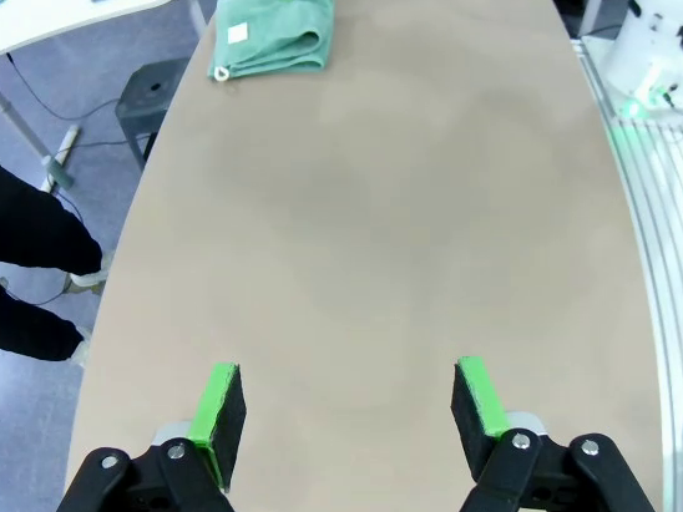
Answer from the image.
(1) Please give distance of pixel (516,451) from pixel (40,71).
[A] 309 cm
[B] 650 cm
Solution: [A]
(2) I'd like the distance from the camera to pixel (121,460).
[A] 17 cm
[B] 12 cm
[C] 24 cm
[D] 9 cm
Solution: [D]
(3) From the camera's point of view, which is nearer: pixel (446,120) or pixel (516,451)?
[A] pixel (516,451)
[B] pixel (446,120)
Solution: [A]
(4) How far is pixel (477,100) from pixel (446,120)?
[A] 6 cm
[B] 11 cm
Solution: [A]
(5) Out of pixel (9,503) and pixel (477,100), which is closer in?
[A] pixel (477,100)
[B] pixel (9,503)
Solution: [A]
